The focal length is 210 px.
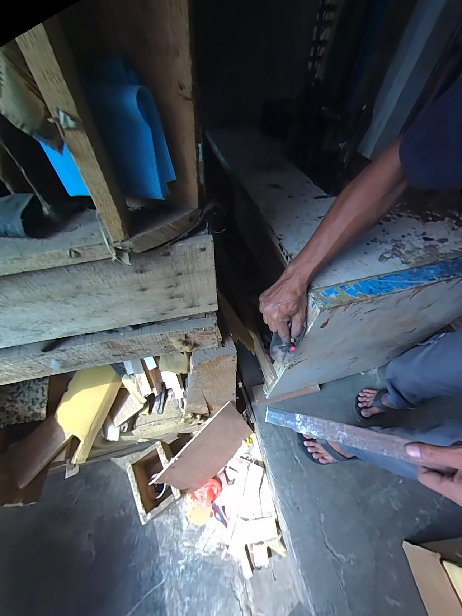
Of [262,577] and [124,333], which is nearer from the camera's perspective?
[124,333]

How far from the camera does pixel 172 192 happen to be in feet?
0.831

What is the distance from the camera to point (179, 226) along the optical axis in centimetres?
26.2

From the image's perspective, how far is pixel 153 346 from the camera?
1.417 feet

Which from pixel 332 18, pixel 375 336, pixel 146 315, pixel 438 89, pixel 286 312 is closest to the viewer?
pixel 146 315

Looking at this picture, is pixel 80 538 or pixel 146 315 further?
pixel 80 538

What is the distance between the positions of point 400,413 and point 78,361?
1.192 meters

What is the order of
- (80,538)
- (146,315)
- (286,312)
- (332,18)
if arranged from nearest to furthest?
(146,315) < (286,312) < (80,538) < (332,18)

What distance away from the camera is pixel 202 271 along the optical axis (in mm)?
313

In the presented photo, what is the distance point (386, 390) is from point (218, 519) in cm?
85.8

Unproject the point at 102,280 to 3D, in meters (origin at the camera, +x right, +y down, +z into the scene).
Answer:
(-0.173, -0.036, 0.283)

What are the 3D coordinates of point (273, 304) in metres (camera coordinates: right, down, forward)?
(0.083, -0.007, 0.411)

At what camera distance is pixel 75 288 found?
28.1 cm

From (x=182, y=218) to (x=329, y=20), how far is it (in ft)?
8.527

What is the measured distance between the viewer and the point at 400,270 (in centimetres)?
46.2

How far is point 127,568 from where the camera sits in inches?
29.06

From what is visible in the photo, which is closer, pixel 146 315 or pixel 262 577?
pixel 146 315

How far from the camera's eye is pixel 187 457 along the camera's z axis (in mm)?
713

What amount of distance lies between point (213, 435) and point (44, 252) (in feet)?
2.512

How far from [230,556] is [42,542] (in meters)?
0.699

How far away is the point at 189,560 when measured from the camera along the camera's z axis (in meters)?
0.747

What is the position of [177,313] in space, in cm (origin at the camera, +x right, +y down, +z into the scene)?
(-9.4, 1.0, 37.1)

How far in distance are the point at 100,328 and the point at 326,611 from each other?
0.993 metres
